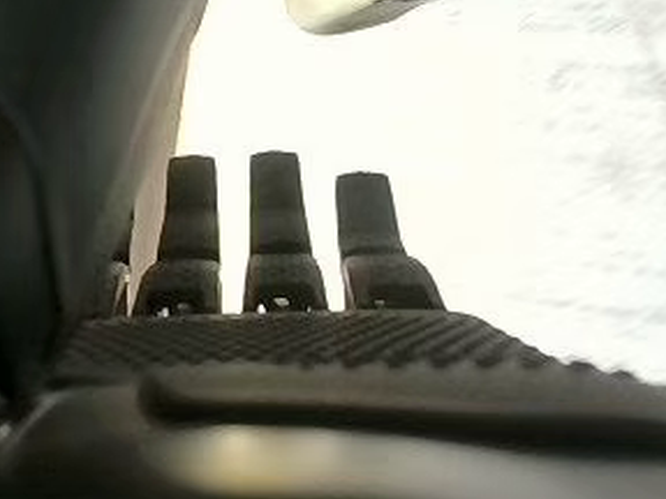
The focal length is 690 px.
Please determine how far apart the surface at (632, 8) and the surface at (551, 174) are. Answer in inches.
5.7

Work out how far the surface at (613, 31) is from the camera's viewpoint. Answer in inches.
23.4

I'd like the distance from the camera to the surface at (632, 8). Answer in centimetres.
58.9

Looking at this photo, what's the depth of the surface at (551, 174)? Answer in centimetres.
63.0

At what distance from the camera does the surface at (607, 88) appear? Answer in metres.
0.607

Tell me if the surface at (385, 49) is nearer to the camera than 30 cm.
No

